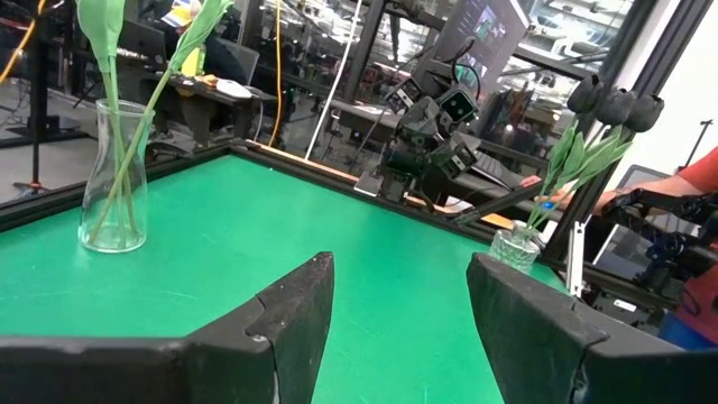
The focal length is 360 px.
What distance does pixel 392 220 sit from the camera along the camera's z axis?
732 mm

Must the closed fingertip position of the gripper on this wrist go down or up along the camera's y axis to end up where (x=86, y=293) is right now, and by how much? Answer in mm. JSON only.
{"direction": "down", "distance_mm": 57}

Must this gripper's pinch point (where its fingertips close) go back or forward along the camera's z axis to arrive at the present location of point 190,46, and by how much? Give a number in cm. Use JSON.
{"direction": "forward", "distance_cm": 23.9}

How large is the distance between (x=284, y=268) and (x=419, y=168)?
15.88 inches

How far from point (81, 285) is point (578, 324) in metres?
0.389

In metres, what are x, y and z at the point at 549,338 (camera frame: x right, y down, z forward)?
(0.034, 0.024, 0.065)

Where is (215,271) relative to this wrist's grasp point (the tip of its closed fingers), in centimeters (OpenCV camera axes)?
(-17.2, 5.3, 29.3)

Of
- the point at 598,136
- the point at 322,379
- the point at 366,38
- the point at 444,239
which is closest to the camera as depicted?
the point at 322,379

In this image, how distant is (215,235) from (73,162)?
9.774 ft

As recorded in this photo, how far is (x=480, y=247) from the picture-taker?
75.8 cm

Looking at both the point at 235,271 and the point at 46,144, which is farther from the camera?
the point at 46,144

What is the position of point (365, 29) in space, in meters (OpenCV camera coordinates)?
(0.009, -0.567, 1.167)

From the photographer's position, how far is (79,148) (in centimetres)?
294.2

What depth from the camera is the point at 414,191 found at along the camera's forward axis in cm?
83.5

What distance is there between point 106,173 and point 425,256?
1.526ft

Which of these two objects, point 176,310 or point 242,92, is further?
point 242,92

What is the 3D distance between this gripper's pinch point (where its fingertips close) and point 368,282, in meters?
0.382

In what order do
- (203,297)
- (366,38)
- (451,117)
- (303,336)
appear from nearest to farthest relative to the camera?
(303,336)
(203,297)
(451,117)
(366,38)

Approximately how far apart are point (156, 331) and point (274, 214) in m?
0.301

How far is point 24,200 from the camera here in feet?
1.229

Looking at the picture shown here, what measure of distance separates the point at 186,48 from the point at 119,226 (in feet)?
0.632

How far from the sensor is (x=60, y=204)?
40.3 centimetres

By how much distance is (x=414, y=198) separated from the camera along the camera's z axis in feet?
2.799

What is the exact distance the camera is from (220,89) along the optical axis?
2346 mm

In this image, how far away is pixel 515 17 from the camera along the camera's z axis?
132.6 centimetres

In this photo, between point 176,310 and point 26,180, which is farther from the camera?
point 26,180

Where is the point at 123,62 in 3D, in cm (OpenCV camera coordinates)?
(-147.3, -88.8, 222.6)
